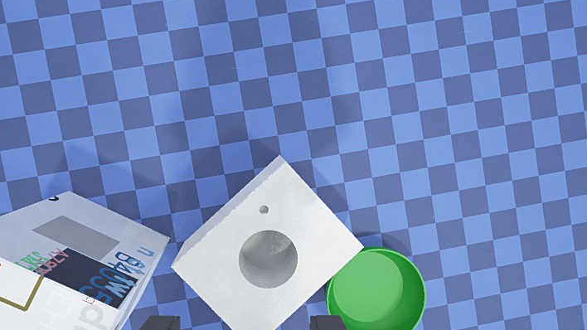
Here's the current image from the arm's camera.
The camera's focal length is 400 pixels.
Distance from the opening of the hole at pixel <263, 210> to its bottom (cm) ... 0.4 cm
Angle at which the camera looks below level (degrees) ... 81 deg
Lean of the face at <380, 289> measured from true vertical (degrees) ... 90 deg
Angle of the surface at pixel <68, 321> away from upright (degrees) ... 90 deg
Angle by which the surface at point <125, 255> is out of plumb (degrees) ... 0 deg
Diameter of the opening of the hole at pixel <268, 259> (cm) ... 3.3 cm
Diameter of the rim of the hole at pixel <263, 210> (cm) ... 0.5 cm
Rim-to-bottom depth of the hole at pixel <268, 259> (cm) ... 3.1 cm
